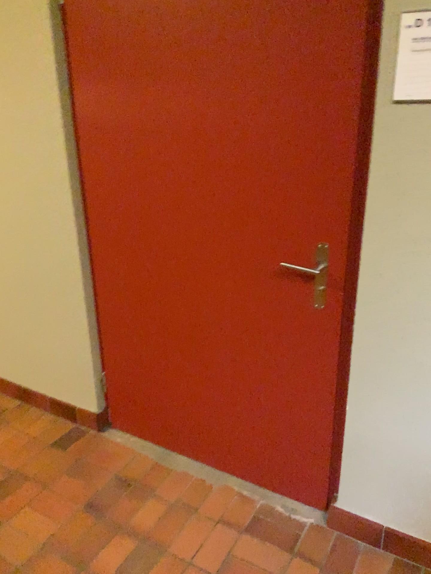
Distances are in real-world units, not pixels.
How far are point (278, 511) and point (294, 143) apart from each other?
4.51 feet

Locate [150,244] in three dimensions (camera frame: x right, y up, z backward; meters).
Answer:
(-0.26, 0.15, -1.90)

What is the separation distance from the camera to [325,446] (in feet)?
5.80

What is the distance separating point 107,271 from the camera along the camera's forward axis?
208cm

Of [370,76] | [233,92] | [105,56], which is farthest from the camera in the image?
[105,56]

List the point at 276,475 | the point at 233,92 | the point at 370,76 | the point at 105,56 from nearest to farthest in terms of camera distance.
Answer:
the point at 370,76
the point at 233,92
the point at 105,56
the point at 276,475

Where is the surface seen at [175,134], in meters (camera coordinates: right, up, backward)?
(-0.14, 0.52, -1.69)

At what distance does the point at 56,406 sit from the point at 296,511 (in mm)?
1334

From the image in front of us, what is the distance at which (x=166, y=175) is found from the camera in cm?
176

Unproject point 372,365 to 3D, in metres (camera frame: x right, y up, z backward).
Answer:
(0.51, -0.27, -1.54)

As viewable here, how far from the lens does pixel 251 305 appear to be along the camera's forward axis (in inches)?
68.7

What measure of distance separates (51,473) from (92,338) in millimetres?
602

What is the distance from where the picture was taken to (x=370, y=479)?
1.67 m

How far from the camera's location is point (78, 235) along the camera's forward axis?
209cm

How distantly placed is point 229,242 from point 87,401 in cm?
122

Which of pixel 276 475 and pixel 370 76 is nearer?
pixel 370 76

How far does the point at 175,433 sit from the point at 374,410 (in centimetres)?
96

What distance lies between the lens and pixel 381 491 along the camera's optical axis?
1660 mm

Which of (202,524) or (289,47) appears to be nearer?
(289,47)

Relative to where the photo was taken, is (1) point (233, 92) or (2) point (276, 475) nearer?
(1) point (233, 92)

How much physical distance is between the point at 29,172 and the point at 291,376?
143cm

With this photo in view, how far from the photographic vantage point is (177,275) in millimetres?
1884

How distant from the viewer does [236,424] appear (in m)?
1.97
